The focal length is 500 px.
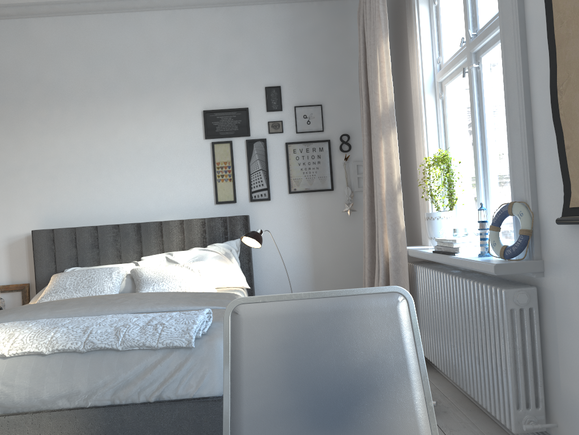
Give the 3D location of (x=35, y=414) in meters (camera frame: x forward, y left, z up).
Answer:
(1.87, 0.95, -0.70)

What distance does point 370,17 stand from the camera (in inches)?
133

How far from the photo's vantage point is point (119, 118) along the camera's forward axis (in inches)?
159

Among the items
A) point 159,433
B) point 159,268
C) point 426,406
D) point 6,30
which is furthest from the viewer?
point 6,30

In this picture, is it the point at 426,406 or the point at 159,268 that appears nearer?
the point at 426,406

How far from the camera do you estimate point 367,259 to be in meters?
3.61

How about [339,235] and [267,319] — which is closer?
[267,319]

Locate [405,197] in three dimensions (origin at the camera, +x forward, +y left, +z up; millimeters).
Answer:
(3722, -859, 213)

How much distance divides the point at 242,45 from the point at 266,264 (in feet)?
5.89

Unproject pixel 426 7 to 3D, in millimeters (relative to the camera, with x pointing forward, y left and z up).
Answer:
(3095, -843, 1354)

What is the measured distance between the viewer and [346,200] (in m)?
4.07

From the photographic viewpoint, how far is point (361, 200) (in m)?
4.11

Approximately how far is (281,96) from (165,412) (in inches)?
112

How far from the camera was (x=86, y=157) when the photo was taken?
13.2ft

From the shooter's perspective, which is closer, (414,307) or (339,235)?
(414,307)

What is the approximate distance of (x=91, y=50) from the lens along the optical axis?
4.04 m

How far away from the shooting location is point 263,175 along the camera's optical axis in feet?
13.4

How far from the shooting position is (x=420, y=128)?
3.15 m

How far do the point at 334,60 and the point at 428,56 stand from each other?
116 cm

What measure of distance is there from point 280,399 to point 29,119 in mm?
3819

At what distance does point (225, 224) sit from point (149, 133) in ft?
3.19

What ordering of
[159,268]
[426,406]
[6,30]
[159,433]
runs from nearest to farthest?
[426,406], [159,433], [159,268], [6,30]

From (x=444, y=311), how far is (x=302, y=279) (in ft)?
5.48
